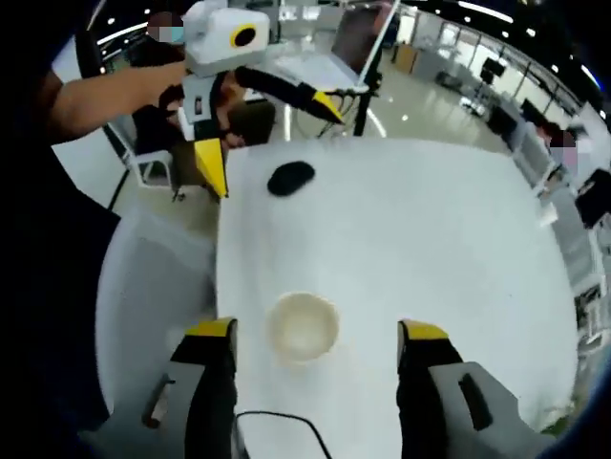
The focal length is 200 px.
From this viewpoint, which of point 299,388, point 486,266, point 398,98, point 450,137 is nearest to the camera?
point 299,388

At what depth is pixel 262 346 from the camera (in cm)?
25.0

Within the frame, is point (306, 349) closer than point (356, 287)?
Yes

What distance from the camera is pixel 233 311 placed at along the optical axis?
0.272 meters

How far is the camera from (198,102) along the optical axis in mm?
130

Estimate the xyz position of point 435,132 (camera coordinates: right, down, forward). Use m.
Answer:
(1.588, -1.319, 2.078)

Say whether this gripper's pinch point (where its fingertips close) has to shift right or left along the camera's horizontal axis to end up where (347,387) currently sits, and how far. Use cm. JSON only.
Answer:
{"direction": "right", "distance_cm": 3.4}

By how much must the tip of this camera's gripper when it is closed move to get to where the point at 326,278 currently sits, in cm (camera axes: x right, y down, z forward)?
(0.7, 1.5, 17.8)

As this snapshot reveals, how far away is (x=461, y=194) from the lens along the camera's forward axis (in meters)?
0.414

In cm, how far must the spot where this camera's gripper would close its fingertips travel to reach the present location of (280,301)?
7.3

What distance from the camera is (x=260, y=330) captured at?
26.2 cm

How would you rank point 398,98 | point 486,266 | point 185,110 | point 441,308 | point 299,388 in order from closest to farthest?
point 185,110 < point 299,388 < point 441,308 < point 486,266 < point 398,98

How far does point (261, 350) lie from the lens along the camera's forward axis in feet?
0.810

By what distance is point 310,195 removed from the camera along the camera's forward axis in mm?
384

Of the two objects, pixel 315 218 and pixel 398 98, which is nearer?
pixel 315 218

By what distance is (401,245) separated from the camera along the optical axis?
33.8cm

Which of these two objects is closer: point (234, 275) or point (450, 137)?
point (234, 275)

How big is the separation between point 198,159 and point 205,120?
3.6cm

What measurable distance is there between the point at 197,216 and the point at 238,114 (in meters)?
0.787

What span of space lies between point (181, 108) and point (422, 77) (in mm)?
5193

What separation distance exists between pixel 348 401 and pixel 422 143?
646mm

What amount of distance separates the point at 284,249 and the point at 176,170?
28.53 inches

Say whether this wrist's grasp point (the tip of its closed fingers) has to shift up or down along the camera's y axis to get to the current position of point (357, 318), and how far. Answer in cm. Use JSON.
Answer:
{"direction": "down", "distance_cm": 7.1}

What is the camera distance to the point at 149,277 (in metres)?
0.202

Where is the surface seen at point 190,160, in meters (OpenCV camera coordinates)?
(-0.482, -0.281, 0.641)

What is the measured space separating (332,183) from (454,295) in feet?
1.067

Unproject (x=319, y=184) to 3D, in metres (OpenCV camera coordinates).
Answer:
(0.009, -0.098, 0.399)
